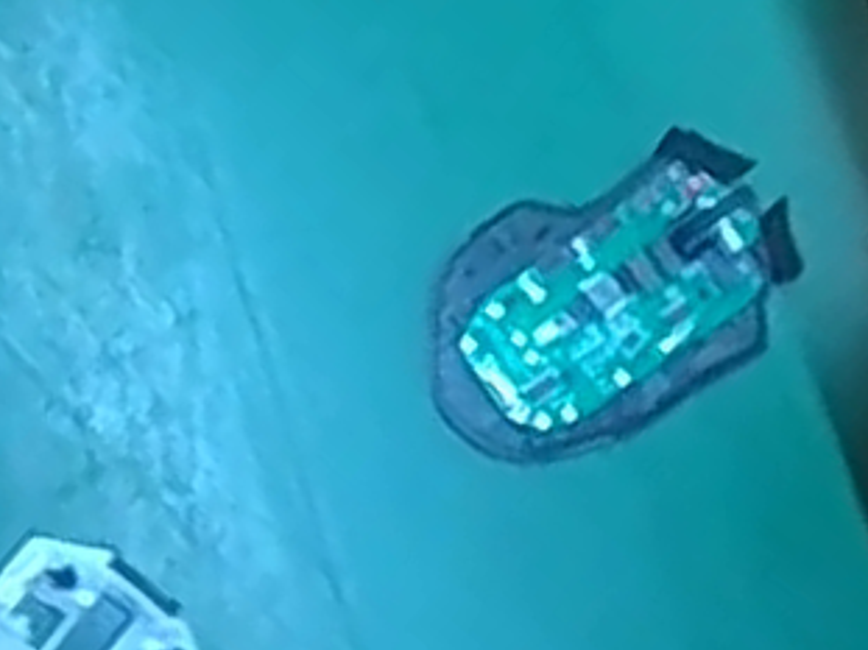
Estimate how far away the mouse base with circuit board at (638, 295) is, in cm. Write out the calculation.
Edges: (433, 385), (790, 217)
True size ≈ 11.8 cm
Size in pixels = √((790 − 433)² + (385 − 217)²) = 395 px
Focal length ≈ 1780 px
Depth = focal length × true size ÷ size in pixels = 1780 × 11.8 ÷ 395 = 53.2 cm
